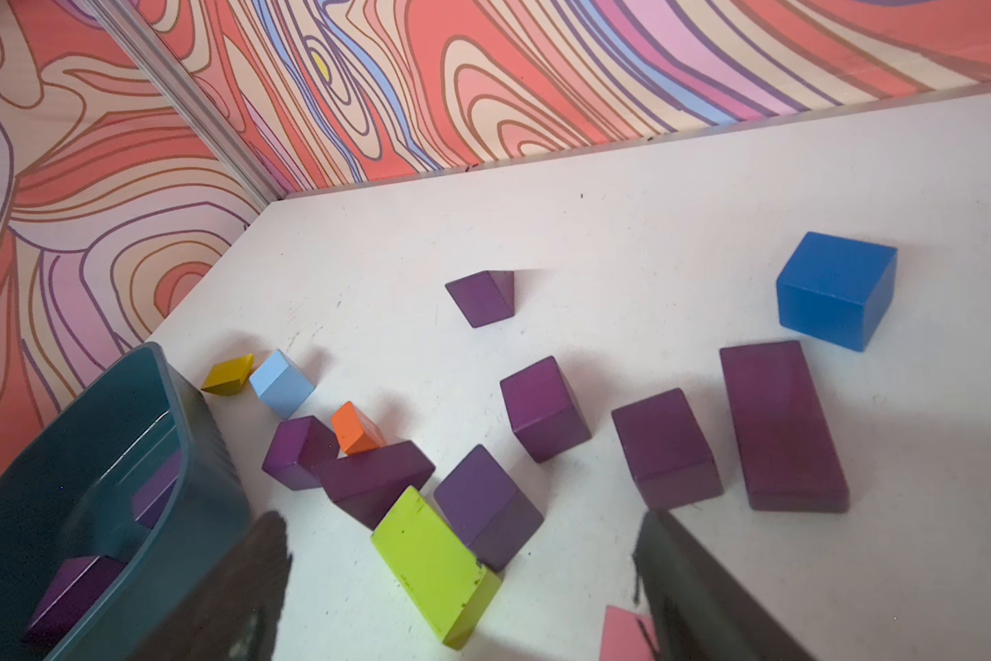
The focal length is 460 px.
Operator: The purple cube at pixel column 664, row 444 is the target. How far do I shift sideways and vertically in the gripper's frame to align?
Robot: Move the gripper 3.0 in right and 1.7 in down.
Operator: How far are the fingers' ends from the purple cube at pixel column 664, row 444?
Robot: 4.4 in away.
